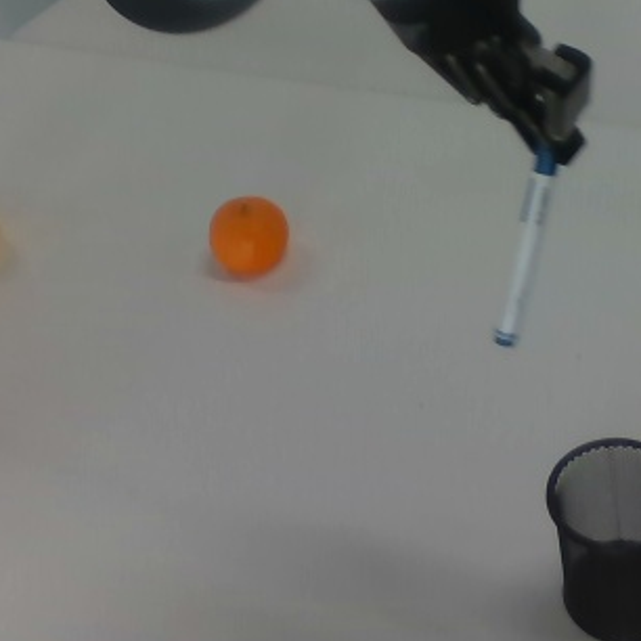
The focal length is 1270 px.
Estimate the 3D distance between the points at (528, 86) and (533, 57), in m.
0.04
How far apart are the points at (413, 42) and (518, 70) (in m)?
0.06
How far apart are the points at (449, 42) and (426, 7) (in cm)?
2.6
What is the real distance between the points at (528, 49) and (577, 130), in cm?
8.8
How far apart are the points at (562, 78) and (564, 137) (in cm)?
8.1
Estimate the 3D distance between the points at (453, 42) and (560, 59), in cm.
5.8
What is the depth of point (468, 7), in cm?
63.8
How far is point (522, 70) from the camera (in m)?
0.67
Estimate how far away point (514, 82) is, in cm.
69.2
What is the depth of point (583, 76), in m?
0.67
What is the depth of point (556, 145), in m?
0.74
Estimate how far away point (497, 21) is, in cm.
65.1
